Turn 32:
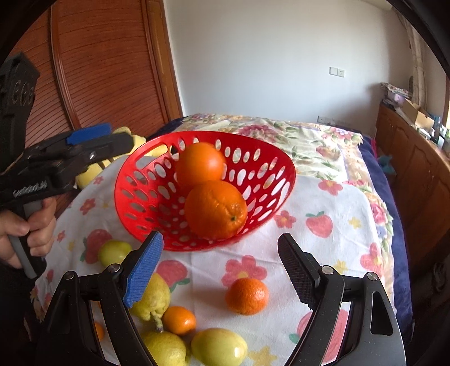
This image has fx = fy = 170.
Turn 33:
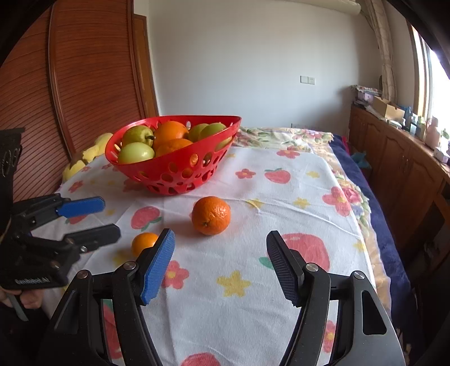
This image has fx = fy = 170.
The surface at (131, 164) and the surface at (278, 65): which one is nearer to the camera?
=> The surface at (131, 164).
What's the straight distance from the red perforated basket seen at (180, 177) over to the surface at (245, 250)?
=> 12.2 cm.
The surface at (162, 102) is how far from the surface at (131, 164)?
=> 236.9 cm.
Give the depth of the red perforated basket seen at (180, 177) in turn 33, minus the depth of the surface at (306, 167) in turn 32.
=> -54.1 cm.
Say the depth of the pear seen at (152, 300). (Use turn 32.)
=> 13.5 cm.
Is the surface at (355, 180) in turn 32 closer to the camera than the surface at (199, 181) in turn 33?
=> Nope.
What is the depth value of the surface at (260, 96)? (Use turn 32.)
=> 175.9 cm.
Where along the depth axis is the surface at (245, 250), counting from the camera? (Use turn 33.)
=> 18.3 cm.
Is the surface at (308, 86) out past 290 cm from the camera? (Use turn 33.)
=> Nope.
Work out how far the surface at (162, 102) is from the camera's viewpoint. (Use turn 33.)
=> 212.9 cm.
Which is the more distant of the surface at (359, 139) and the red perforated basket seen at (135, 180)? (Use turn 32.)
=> The surface at (359, 139).
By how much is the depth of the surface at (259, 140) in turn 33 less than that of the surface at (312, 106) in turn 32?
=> 45.5 cm.
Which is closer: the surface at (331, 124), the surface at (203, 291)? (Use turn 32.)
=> The surface at (203, 291).
